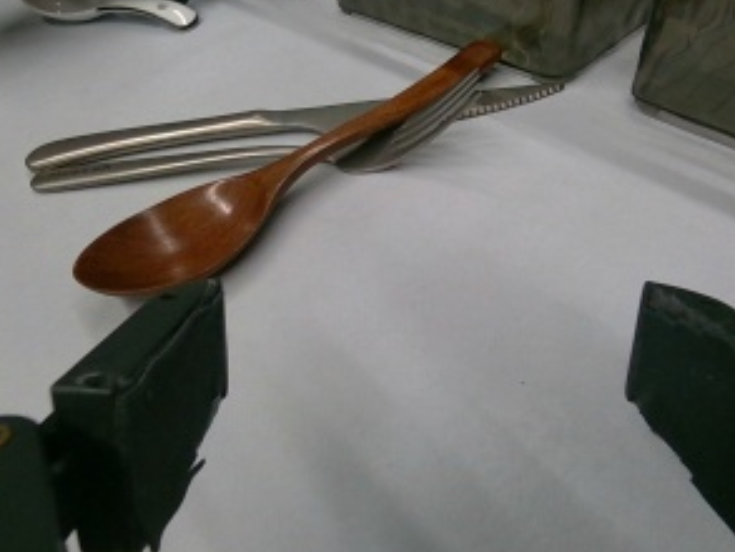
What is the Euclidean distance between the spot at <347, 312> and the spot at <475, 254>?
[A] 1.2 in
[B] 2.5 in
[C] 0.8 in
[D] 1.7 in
D
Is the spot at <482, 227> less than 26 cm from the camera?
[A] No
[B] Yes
B
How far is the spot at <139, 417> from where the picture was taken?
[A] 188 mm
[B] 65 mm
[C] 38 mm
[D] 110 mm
B
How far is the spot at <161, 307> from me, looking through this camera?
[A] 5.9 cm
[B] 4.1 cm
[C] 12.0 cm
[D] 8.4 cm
D
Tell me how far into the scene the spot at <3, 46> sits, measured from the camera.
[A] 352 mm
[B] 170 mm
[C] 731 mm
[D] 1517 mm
A
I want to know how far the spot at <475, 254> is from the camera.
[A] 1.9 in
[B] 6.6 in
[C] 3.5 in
B
